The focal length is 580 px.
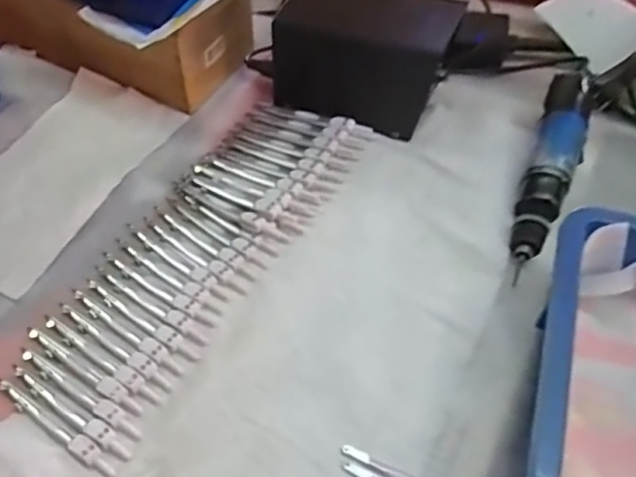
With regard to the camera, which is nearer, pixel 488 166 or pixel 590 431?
pixel 590 431

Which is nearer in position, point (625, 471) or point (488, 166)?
point (625, 471)

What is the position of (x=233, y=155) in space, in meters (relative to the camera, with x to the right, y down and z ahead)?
(-0.089, -0.083, 0.590)

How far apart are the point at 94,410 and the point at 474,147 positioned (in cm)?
43.3

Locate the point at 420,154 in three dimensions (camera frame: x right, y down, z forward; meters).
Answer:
(0.094, -0.079, 0.599)

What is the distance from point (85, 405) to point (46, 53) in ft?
1.719

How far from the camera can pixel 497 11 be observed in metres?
0.699

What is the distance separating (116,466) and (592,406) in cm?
33.6

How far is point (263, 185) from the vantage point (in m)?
0.550

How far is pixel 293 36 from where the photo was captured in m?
0.596

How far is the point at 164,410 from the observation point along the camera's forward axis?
410 millimetres

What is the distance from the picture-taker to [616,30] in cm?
67.9

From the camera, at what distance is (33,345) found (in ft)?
1.449

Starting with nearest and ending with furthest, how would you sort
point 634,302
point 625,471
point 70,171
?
point 625,471 → point 634,302 → point 70,171

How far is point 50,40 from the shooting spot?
2.325ft

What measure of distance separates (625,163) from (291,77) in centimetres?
32.0

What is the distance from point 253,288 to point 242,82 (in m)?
0.278

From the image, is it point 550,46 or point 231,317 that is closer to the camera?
point 231,317

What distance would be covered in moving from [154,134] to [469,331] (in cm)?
36.5

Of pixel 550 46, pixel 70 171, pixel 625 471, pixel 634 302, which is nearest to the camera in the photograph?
pixel 625 471

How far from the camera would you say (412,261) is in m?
0.505

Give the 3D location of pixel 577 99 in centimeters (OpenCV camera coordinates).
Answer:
(23.6, -12.7, 61.3)

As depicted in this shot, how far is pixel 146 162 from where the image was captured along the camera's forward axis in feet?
1.903
